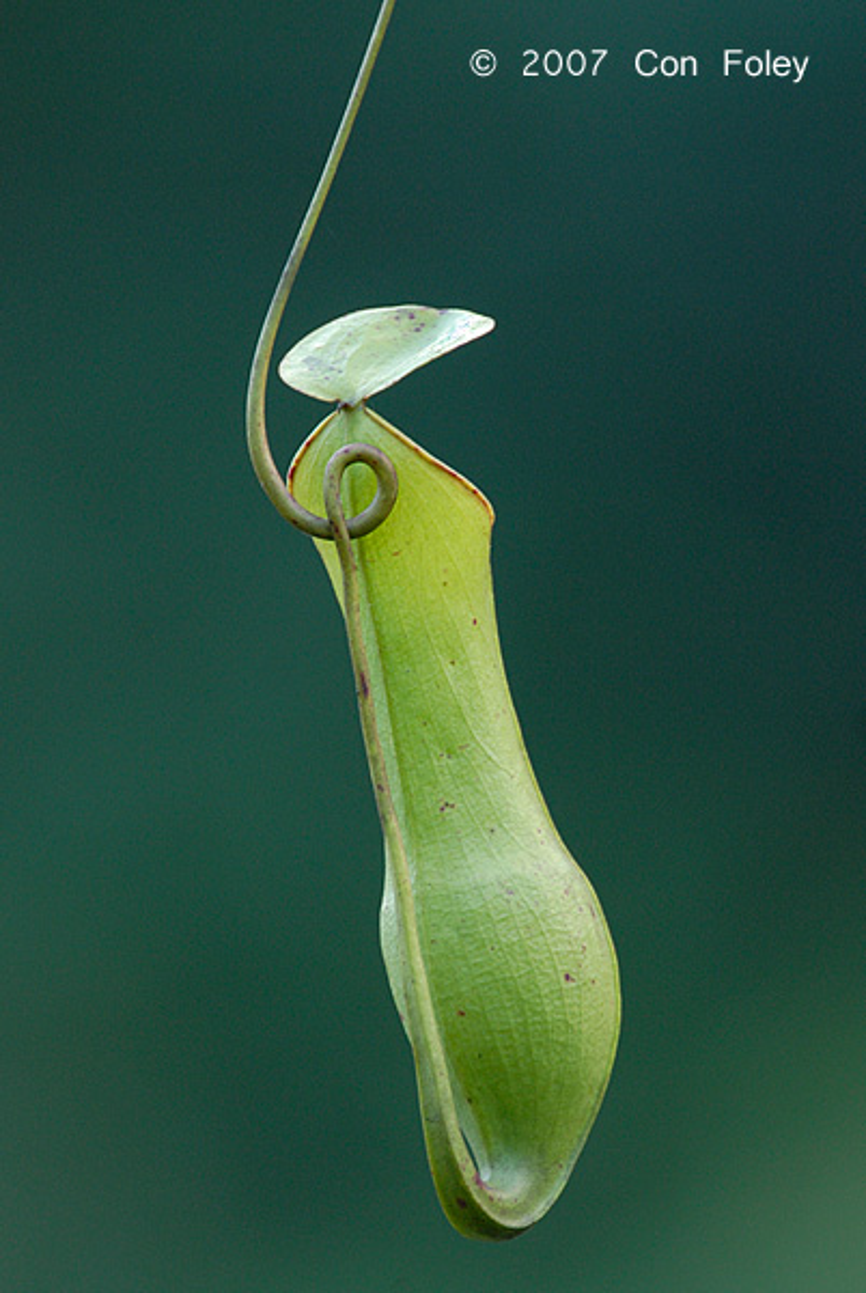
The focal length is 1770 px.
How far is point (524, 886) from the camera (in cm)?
22.1
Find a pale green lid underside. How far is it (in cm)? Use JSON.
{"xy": [375, 350], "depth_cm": 21.9}
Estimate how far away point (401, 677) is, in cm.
22.4
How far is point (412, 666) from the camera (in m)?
0.224
